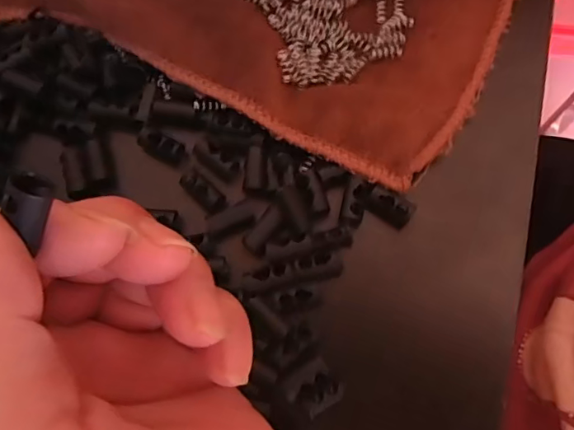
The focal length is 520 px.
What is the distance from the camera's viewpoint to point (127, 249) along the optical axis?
0.383ft

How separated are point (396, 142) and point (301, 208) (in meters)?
0.045

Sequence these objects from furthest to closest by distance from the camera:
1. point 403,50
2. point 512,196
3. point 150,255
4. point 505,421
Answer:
point 512,196 > point 505,421 > point 403,50 > point 150,255

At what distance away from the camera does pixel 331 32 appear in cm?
22.2

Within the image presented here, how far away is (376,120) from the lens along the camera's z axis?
8.07 inches

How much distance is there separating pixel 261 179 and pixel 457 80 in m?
0.092

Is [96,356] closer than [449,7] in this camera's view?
Yes

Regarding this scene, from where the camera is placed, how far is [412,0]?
0.228 metres

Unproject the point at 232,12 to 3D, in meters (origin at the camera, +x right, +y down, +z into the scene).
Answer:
(-0.022, -0.084, 0.214)

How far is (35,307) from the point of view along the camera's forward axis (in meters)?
0.096

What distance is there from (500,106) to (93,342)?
289mm

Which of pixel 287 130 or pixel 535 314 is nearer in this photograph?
pixel 287 130

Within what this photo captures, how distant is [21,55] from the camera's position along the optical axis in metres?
0.215

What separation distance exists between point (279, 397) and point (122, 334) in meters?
0.068

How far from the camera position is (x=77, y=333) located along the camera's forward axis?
13.1 cm

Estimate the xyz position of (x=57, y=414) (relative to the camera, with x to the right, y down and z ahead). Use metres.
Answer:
(-0.039, 0.034, 0.089)

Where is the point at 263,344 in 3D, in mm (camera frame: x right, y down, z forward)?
(-8, 46, 185)

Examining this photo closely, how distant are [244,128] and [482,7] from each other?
120mm

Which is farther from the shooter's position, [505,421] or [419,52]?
[505,421]

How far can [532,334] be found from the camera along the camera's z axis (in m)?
0.317

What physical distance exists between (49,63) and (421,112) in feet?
0.517

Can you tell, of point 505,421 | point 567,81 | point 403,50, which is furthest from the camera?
point 567,81

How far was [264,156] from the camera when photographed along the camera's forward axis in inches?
8.12
